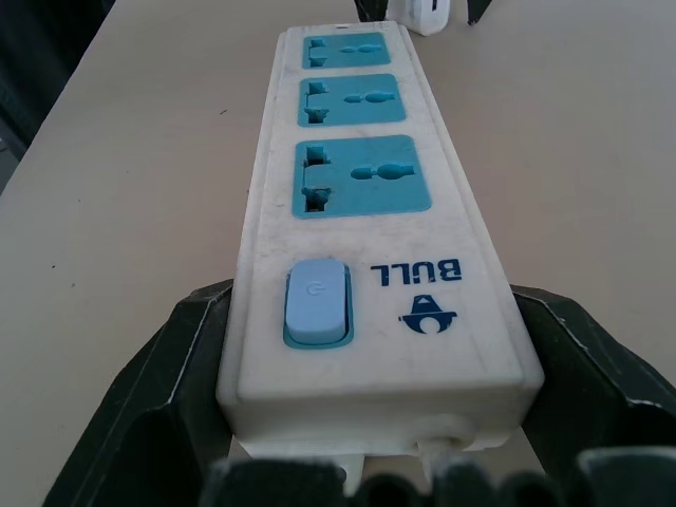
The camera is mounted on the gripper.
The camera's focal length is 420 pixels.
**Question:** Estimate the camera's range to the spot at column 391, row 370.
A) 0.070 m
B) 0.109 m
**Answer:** A) 0.070 m

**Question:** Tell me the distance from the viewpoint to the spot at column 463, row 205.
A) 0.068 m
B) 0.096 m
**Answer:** B) 0.096 m

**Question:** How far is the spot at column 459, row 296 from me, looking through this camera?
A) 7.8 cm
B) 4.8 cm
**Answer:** A) 7.8 cm

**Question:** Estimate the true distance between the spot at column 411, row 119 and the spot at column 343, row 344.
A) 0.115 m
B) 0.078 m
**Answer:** B) 0.078 m

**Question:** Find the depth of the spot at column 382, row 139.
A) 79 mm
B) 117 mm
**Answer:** B) 117 mm

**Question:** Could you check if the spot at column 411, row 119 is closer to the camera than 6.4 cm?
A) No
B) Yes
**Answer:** A) No

